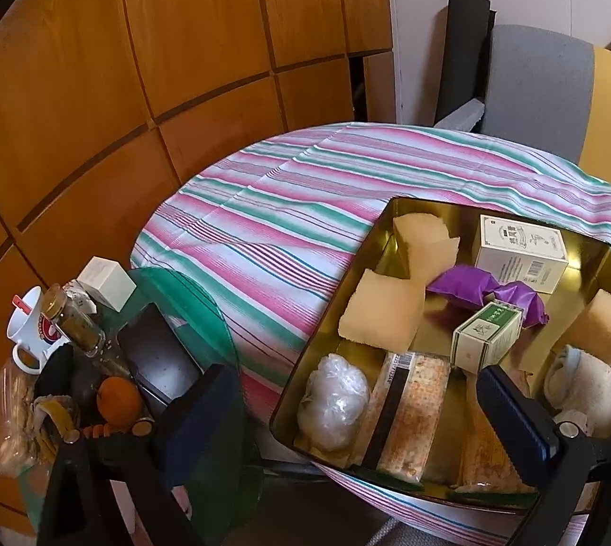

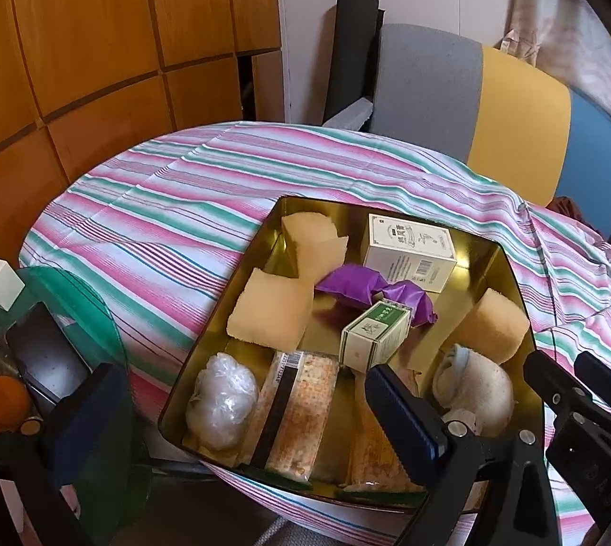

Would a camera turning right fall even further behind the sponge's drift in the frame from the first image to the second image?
Yes
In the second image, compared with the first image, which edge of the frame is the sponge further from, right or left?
Right
